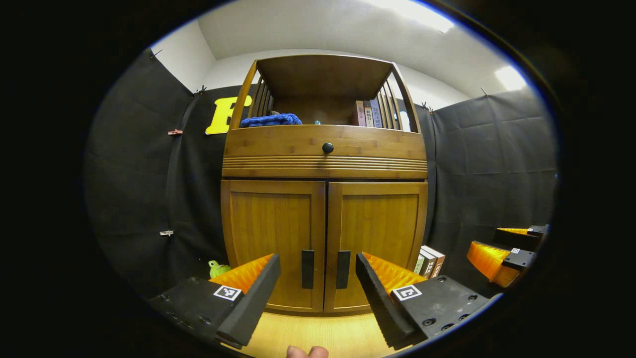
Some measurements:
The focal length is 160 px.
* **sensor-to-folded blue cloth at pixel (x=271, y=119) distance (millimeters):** 442
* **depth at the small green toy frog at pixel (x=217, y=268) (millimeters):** 476
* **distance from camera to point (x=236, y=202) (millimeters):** 383
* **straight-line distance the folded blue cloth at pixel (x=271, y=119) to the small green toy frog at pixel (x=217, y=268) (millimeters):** 695
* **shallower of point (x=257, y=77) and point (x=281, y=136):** point (x=281, y=136)
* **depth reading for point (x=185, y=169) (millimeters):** 757
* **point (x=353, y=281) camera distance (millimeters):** 375
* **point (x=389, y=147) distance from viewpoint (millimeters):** 386
